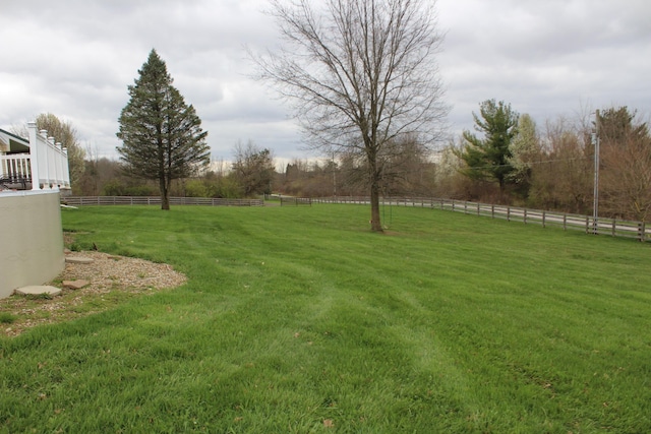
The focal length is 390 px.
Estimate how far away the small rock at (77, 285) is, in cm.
520.7
